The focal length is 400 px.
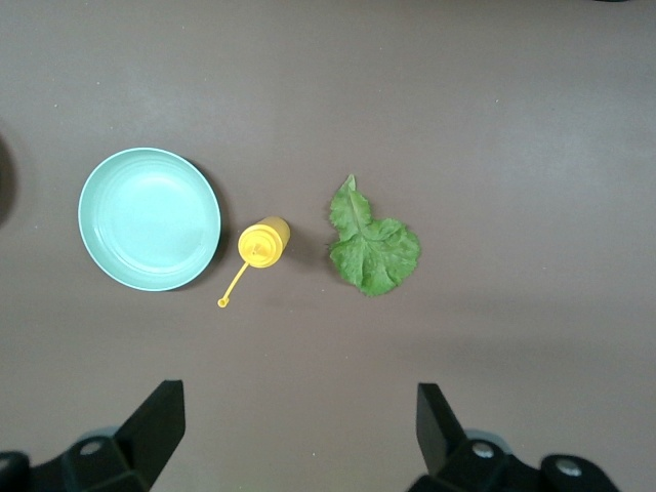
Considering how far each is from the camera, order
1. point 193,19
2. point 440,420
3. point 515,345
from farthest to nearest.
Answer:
1. point 515,345
2. point 193,19
3. point 440,420

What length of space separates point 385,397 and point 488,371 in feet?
0.523

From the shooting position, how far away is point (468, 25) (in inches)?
20.38

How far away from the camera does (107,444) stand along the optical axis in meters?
0.107

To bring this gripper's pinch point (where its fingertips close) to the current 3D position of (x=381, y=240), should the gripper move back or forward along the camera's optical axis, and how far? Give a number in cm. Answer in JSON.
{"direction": "forward", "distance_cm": 39.1}

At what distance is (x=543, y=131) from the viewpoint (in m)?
0.537

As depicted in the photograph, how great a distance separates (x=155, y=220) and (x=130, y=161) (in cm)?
8.7

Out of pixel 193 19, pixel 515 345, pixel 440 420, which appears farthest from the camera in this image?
pixel 515 345

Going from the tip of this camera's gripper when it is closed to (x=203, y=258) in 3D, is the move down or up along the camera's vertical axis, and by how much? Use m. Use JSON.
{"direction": "up", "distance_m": 0.044}

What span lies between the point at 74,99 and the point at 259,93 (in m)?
0.260

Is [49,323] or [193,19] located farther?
[49,323]

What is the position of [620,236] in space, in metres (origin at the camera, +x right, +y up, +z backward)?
(0.412, 0.016, -0.558)

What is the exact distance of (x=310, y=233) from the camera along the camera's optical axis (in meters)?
0.568

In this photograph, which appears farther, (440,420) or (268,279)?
(268,279)

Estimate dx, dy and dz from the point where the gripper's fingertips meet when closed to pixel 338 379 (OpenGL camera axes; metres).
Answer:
(0.023, -0.142, -0.440)

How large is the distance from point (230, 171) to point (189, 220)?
91 mm

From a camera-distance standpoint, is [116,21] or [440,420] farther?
[116,21]

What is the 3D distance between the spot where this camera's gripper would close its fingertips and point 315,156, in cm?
42.9

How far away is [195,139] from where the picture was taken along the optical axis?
0.550 metres

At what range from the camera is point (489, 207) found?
1.823 feet

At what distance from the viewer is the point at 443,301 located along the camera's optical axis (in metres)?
0.580

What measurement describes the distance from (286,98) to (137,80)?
206mm

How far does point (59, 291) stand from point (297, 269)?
36.2 cm

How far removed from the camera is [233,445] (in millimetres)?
627

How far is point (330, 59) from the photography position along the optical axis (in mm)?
528

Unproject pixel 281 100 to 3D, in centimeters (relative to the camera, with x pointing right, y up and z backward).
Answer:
(-6.7, 20.0, -53.8)

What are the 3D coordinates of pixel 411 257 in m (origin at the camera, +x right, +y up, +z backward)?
(0.114, -0.014, -0.562)
